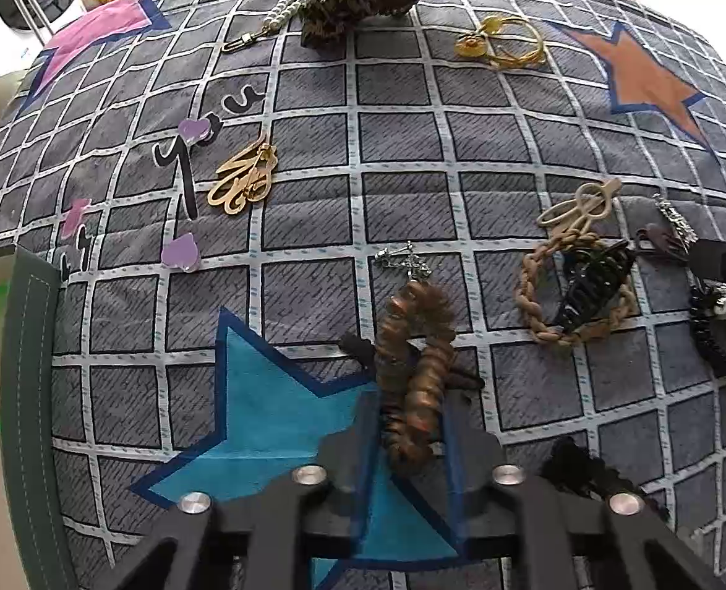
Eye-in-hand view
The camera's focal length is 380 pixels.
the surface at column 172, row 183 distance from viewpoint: 0.166 metres.
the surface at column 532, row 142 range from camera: 0.169 metres.
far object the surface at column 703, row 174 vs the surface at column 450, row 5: The surface at column 450, row 5.
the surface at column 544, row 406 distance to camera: 0.133 metres.
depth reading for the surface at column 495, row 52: 0.193 metres.
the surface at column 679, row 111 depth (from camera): 0.188 metres.
